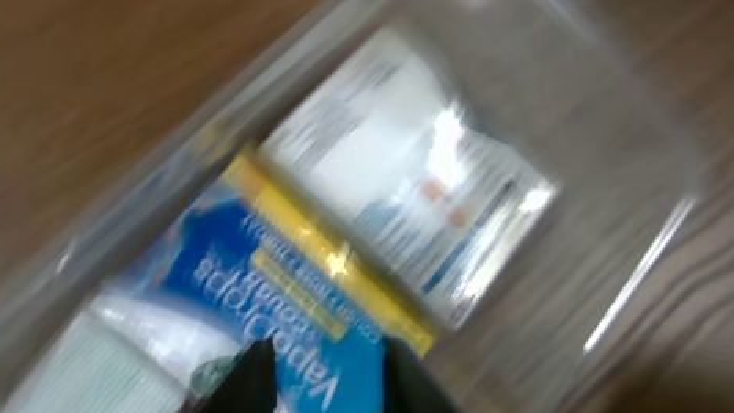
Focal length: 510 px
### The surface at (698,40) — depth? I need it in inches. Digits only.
12.7

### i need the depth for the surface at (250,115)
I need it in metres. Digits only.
0.239

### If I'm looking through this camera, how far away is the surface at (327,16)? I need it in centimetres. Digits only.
25.8

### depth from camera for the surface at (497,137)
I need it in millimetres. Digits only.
274

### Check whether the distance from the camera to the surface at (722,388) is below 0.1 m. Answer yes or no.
no

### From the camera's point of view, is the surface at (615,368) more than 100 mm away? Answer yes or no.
yes

